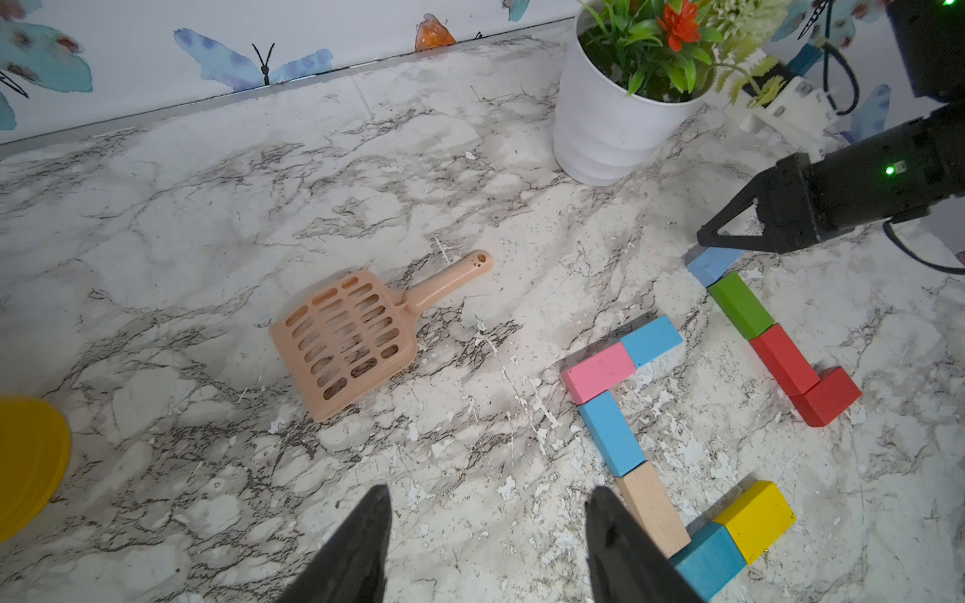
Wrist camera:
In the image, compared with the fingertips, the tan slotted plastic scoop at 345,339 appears higher.
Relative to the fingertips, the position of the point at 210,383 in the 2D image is higher.
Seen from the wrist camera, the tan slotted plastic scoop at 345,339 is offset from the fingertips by 111mm to the left.
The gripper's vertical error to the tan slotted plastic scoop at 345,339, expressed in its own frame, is 53mm down.
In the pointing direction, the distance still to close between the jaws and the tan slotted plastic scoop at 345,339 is 162mm.
